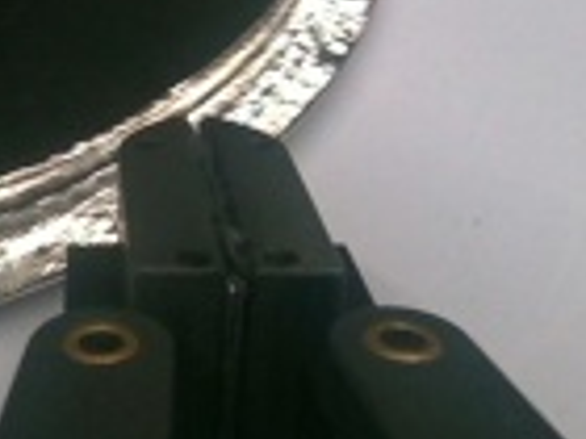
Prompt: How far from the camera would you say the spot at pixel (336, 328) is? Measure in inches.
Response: roughly 2.9 inches

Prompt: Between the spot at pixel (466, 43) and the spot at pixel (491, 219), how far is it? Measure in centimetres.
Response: roughly 3.2 centimetres

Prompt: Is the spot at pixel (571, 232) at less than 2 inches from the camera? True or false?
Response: false

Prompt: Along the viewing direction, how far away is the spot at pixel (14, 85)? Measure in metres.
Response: roughly 0.108 metres

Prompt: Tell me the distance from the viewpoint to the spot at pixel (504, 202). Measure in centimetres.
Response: roughly 14.0 centimetres

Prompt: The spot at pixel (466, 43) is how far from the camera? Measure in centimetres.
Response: roughly 15.3 centimetres

